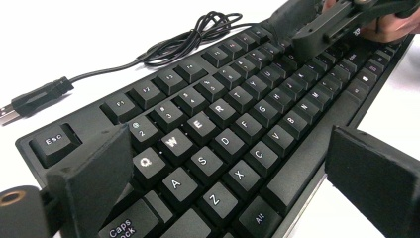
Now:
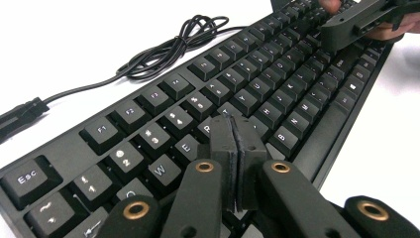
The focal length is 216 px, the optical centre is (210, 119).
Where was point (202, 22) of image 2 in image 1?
[216, 18]
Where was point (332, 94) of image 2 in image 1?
[343, 85]
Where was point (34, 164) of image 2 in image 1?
[59, 129]
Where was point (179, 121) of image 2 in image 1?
[192, 100]
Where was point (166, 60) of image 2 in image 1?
[181, 50]
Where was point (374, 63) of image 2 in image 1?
[389, 59]
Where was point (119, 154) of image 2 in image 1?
[135, 125]
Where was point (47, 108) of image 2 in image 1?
[72, 87]
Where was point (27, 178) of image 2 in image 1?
[53, 140]
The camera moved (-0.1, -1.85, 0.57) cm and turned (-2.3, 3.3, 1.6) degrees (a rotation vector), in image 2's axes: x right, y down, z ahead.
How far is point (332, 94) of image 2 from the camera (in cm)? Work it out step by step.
Match in image 1: (343, 85)
Lens distortion: small
Without the rotation = (343, 85) rotated by (2.3, -3.3, -1.6) degrees = (326, 74)
Disparity in y = 74 - 94 = -20 px
Pixels from centre = 74 - 119 = -45 px
Depth = (focal length * move down - pixels from centre * move ahead) / disparity = (216 * (-1.85) - (-45) * 0.57) / (-20) = (-399.6 - (-25.65)) / (-20) = -373.95 / (-20) = 18.7 cm
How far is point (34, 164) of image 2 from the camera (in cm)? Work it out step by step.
Match in image 1: (59, 129)
Lens distortion: small
Without the rotation = (59, 129) rotated by (2.3, -3.3, -1.6) degrees = (40, 125)
Disparity in y = 125 - 164 = -39 px
Pixels from centre = 125 - 119 = 6 px
Depth = (focal length * move down - pixels from centre * move ahead) / disparity = (216 * (-1.85) - 6 * 0.57) / (-39) = (-399.6 - 3.42) / (-39) = -403.02 / (-39) = 10.3 cm
